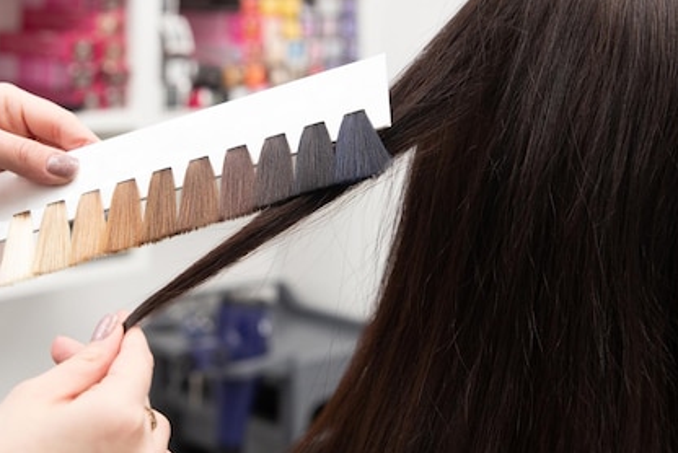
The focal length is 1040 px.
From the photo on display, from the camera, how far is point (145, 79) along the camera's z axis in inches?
87.2

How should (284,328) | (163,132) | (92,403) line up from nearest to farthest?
(92,403)
(163,132)
(284,328)

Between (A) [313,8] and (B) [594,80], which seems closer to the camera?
(B) [594,80]

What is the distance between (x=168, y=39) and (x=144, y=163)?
1537 mm

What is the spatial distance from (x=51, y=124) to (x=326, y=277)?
1.98 m

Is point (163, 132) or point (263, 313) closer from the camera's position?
point (163, 132)

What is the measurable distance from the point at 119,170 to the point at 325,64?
191cm

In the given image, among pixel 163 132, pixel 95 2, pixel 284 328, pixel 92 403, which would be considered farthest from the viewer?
pixel 284 328

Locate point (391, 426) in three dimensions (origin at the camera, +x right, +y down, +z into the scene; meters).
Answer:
(0.04, 0.16, 0.84)

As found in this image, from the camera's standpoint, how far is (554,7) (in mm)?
764

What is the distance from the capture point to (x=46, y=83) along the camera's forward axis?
6.79ft

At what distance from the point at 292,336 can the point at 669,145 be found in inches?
74.6

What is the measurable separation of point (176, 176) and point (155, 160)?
2cm

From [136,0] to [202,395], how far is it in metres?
0.88

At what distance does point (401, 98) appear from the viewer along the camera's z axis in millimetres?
832

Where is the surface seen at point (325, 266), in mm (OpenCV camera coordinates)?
(-39, 112, 2916)

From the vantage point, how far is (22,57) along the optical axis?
6.96 ft

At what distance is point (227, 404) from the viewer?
7.60ft

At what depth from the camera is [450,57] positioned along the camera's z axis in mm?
816

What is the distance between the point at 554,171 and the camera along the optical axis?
769mm

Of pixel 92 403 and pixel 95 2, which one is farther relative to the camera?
pixel 95 2

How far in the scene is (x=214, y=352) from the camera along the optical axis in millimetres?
2325

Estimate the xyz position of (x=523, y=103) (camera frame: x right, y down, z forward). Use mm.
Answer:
(137, -91, 771)
